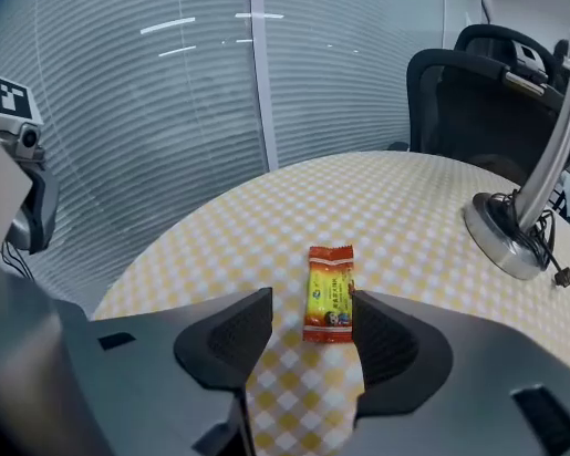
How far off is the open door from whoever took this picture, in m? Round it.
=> no open door visible
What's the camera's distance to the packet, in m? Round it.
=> 0.12 m
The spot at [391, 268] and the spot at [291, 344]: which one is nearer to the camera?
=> the spot at [291, 344]
